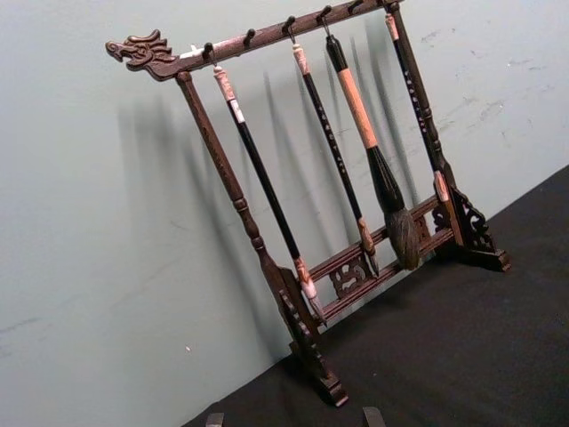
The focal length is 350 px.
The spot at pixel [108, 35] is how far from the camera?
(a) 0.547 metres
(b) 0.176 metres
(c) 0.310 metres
(c)
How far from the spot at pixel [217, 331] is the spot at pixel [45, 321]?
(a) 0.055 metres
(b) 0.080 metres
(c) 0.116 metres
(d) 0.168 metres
(d)
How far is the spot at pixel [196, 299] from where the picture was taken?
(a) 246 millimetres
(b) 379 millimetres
(b)
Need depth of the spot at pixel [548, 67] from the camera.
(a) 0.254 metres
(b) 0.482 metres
(b)
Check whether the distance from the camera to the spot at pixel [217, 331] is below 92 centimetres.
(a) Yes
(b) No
(a)
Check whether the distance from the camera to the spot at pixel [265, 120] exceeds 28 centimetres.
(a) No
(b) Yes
(b)
